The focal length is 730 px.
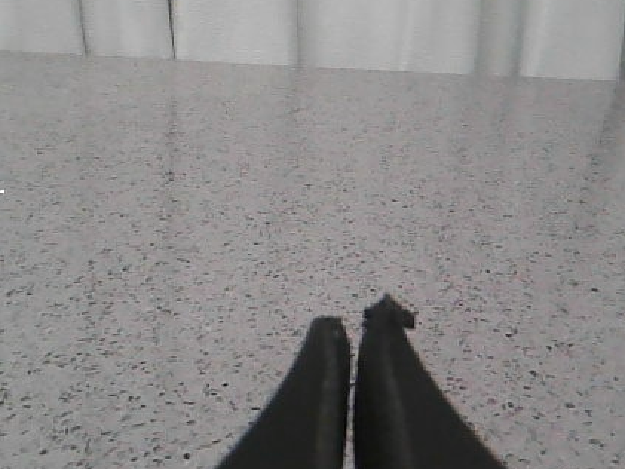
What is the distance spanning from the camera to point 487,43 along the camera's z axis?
62.9 cm

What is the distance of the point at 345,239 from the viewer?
351 mm

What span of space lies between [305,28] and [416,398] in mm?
567

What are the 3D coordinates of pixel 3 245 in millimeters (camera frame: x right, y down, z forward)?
(-135, 4, 335)

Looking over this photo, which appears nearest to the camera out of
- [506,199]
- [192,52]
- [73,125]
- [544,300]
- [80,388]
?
[80,388]

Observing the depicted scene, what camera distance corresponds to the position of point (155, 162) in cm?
42.4

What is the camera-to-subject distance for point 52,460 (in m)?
0.226

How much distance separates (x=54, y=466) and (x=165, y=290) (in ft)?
0.309

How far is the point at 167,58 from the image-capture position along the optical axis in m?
0.608

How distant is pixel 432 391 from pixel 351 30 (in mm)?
557

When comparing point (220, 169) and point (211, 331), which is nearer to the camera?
point (211, 331)

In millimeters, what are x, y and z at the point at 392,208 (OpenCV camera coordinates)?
(42, -14, 384)

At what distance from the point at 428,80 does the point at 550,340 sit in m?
0.358

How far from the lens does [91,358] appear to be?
267mm

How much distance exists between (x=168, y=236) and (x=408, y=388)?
26.8cm

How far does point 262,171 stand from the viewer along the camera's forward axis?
0.420 m

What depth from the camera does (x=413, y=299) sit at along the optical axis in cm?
30.8

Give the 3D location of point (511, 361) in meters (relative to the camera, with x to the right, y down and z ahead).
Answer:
(0.074, 0.047, 0.273)

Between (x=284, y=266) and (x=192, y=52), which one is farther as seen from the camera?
(x=192, y=52)

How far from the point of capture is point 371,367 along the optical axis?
98 mm

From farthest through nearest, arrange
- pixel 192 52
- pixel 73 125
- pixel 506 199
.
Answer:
pixel 192 52 > pixel 73 125 > pixel 506 199

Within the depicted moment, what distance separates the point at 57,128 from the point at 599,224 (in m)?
0.326

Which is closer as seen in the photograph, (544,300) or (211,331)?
(211,331)
